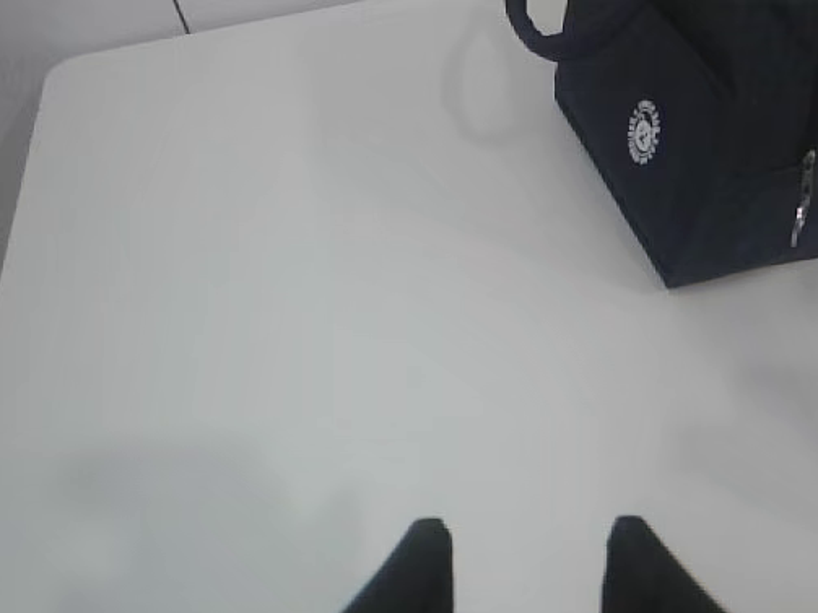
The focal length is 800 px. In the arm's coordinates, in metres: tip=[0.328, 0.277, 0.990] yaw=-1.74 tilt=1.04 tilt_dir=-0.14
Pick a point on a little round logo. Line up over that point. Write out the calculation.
Little round logo: at (644, 132)
Spot straight below the gripper: below the picture
Gap right in the picture ≈ 0.062 m
Gap up in the picture ≈ 0.331 m
Picture right, in the arm's axes = (cos(yaw), sin(yaw)) = (cos(-1.74), sin(-1.74)) = (-0.168, -0.986)
Picture up, in the arm's axes = (-sin(yaw), cos(yaw)) = (0.986, -0.168)
Move = gap right · picture right + gap up · picture up = 0.062 · (-0.168, -0.986) + 0.331 · (0.986, -0.168) = (0.316, -0.117) m
Goal = tip + move = (0.328, 0.277) + (0.316, -0.117) = (0.644, 0.160) m
Length of the move = √(0.316² + (-0.117)²) = 0.337 m
Lined up before the move (within 0.02 m)? 0.337 ≥ 0.02, so no
